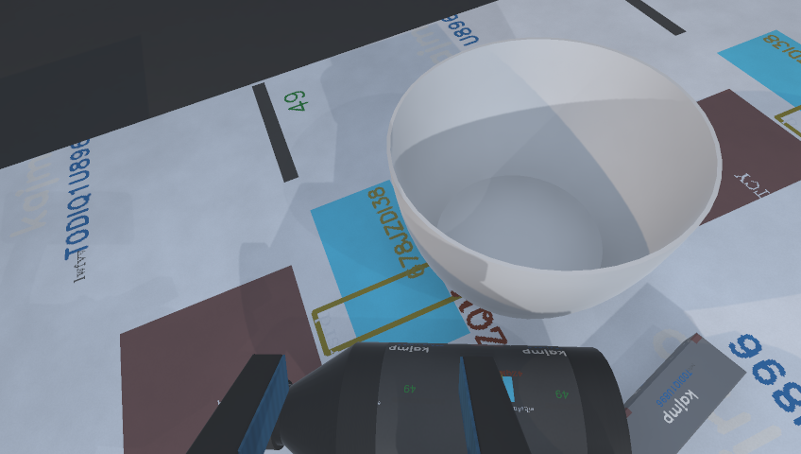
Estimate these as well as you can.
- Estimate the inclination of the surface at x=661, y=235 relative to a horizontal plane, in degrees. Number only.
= 80
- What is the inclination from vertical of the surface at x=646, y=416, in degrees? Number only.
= 90
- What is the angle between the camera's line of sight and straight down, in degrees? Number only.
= 33
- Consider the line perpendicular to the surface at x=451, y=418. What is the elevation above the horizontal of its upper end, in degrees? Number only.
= 85
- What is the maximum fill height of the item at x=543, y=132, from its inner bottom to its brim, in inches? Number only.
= 4
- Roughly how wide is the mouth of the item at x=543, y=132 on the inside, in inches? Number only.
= 5
